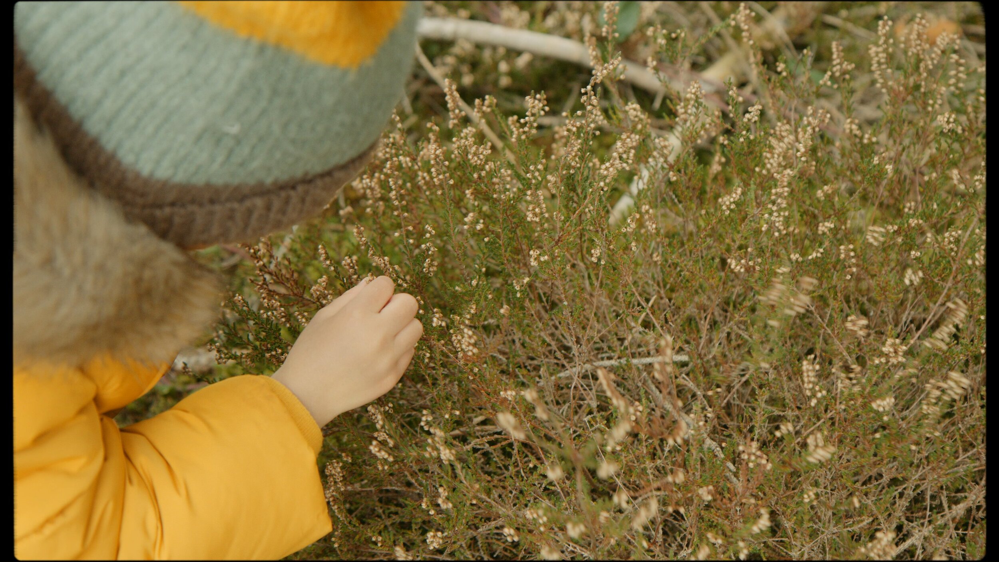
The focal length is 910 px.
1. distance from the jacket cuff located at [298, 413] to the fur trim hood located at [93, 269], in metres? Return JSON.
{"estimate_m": 0.168}
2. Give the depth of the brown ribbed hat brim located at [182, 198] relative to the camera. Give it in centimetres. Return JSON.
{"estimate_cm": 49.1}
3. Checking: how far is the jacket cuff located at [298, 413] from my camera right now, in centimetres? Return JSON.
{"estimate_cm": 59.3}
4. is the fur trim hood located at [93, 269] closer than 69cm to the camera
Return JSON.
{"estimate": true}
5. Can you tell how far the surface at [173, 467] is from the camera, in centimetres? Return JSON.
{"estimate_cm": 55.3}
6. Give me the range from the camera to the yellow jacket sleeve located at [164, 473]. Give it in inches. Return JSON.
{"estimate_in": 21.6}
